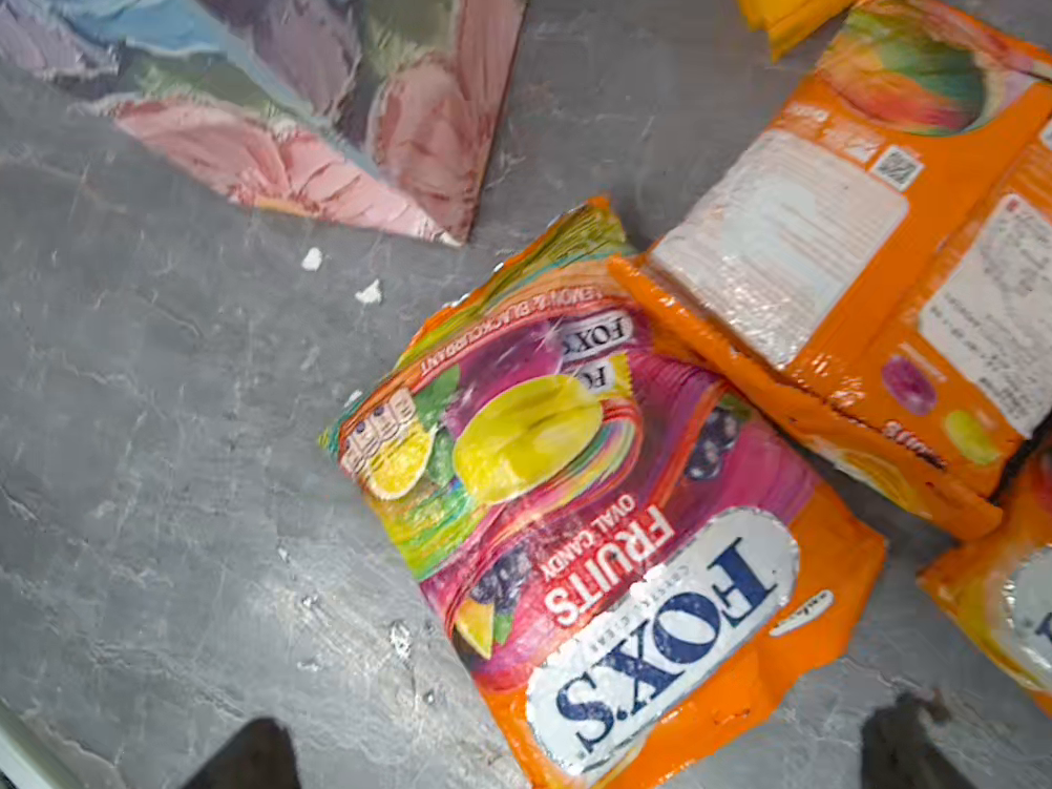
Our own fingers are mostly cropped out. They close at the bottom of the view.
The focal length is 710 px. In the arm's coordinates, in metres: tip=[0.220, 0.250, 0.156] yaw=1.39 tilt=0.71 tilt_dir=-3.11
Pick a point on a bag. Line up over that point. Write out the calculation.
Bag: at (640, 563)
Where the gripper would land: (635, 640)
Error right in the image: about 0.002 m
Error up in the image: about 0.021 m
Image right, in the arm's axes = (cos(yaw), sin(yaw)) = (cos(1.39), sin(1.39)) = (0.180, 0.984)
Image up, in the arm's axes = (-sin(yaw), cos(yaw)) = (-0.984, 0.180)
Move = error right * image right + error up * image up = 0.002 * (0.180, 0.984) + 0.021 * (-0.984, 0.180) = (-0.020, 0.006) m
Goal = tip + move = (0.220, 0.250) + (-0.020, 0.006) = (0.200, 0.256) m
Length of the move = sqrt((-0.020)^2 + 0.006^2) = 0.021 m
Already lined up (within 0.02 m)? 0.021 >= 0.02, so no
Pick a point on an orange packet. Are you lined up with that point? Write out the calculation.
Orange packet: at (899, 274)
Where the gripper would land: (635, 640)
Error right in the image: about 0.083 m
Error up in the image: about 0.104 m
Image right, in the arm's axes = (cos(yaw), sin(yaw)) = (cos(1.39), sin(1.39)) = (0.180, 0.984)
Image up, in the arm's axes = (-sin(yaw), cos(yaw)) = (-0.984, 0.180)
Move = error right * image right + error up * image up = 0.083 * (0.180, 0.984) + 0.104 * (-0.984, 0.180) = (-0.087, 0.100) m
Goal = tip + move = (0.220, 0.250) + (-0.087, 0.100) = (0.133, 0.350) m
Length of the move = sqrt((-0.087)^2 + 0.100^2) = 0.133 m
Lined up (within 0.02 m)? 0.133 >= 0.02, so no
